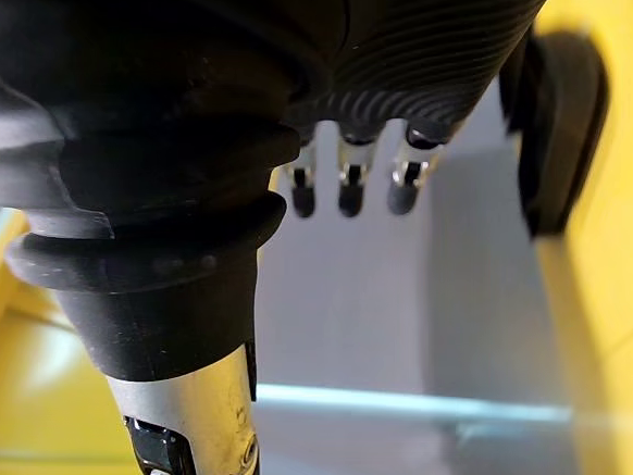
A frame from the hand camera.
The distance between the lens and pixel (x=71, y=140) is 2 in.
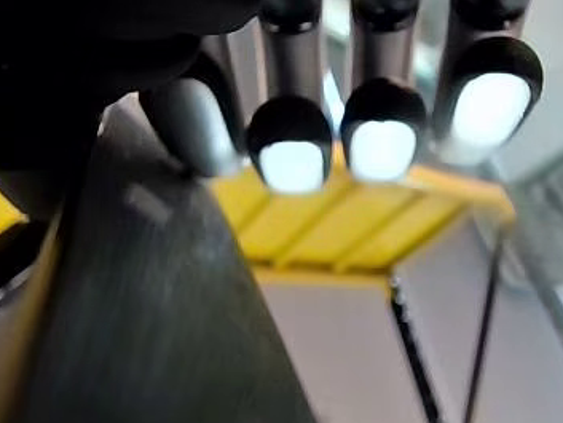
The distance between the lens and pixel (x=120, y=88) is 3 in.
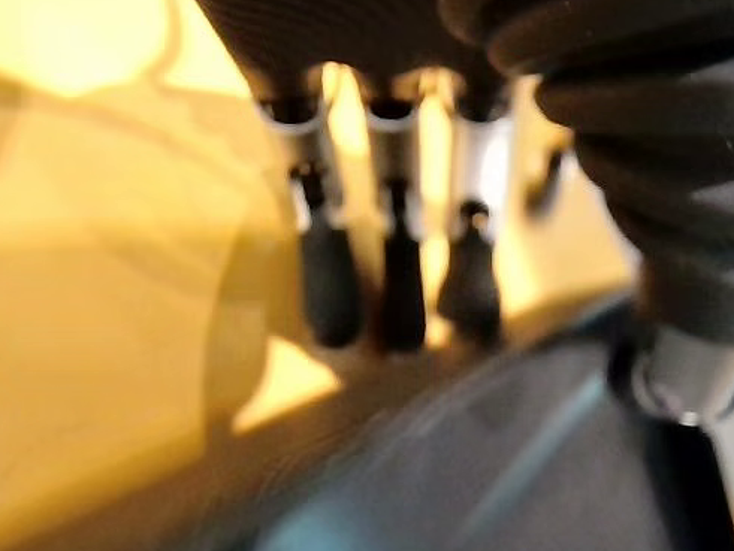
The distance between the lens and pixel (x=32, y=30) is 6 in.
